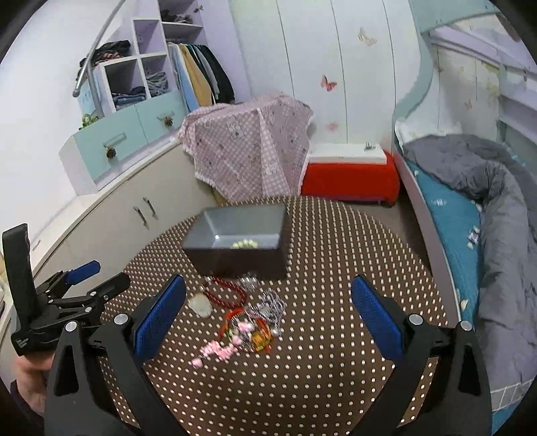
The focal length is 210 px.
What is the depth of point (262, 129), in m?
0.89
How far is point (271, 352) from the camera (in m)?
0.20
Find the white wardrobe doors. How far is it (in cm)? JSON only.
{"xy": [352, 84], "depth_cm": 117.1}
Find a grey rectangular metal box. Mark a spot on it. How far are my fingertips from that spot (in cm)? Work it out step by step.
Where the fingertips would meet: pixel (269, 275), depth: about 12.9 cm
Grey rectangular metal box: pixel (238, 260), depth: about 26.4 cm
Forward = object depth - fingertip depth = 26.4 - 12.9 = 13.5 cm
Right of the fingertips: about -3.8 cm
Down from the fingertips: about 1.8 cm
Total distance = sqrt(forward^2 + right^2 + down^2) = sqrt(13.5^2 + (-3.8)^2 + 1.8^2) = 14.1 cm
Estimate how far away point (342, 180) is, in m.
1.33
